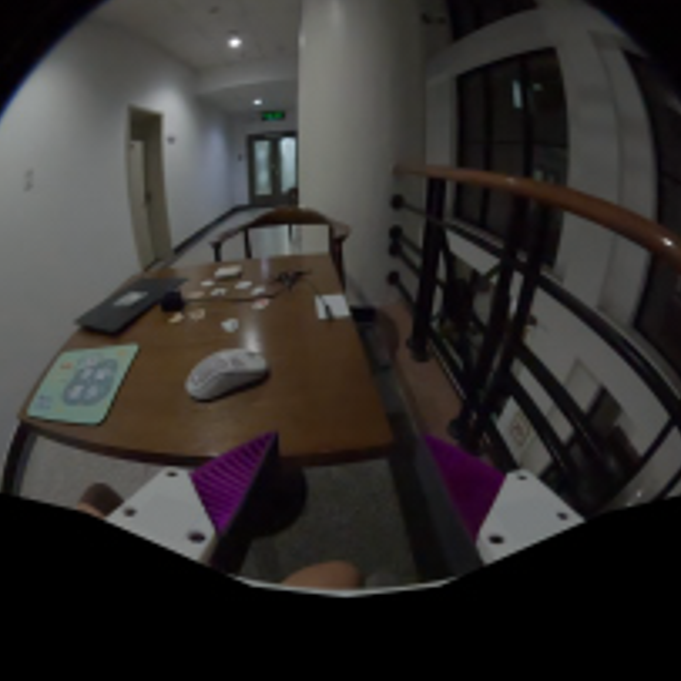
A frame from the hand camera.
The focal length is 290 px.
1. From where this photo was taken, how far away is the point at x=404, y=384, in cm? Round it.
138 cm
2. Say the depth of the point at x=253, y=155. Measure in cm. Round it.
577 cm
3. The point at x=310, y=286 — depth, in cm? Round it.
69 cm
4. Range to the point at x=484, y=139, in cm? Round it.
406 cm
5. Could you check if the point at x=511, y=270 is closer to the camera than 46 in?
Yes
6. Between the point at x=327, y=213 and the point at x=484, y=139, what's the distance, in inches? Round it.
187 in
